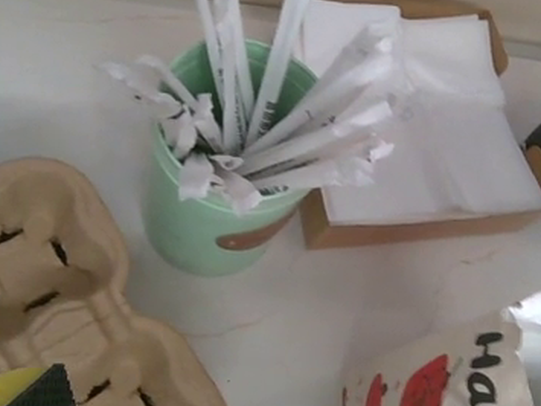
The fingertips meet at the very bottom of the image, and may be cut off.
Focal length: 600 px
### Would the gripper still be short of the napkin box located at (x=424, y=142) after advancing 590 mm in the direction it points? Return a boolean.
false

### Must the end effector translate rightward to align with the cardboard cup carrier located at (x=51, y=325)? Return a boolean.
false

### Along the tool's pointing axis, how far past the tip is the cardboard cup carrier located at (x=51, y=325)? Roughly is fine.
181 mm

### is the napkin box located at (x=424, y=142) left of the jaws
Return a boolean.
false

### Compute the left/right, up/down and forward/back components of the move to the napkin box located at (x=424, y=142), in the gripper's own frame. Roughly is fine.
right: 91 mm, then down: 123 mm, then forward: 393 mm

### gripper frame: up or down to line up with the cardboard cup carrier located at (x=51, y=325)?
down

